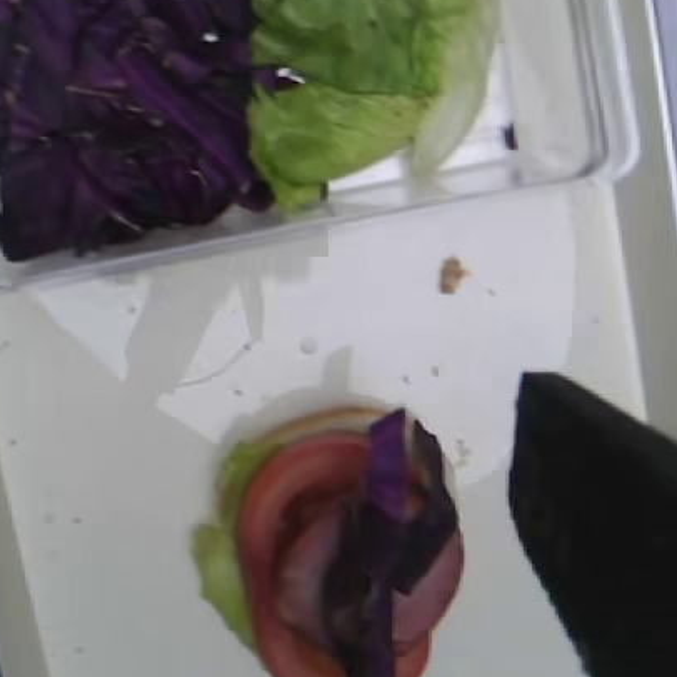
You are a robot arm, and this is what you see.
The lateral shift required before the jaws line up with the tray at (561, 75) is 4 in right.
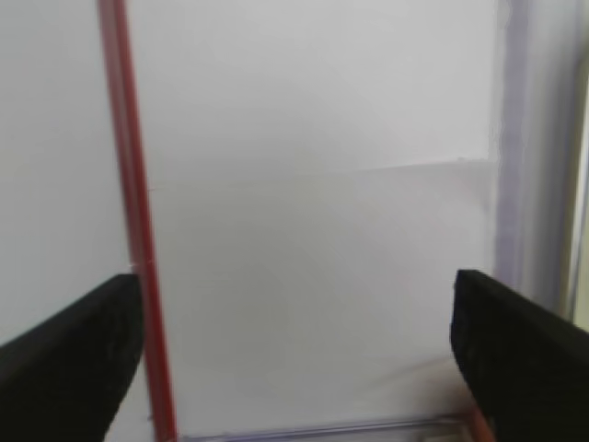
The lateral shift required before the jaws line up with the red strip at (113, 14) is 3 in left.
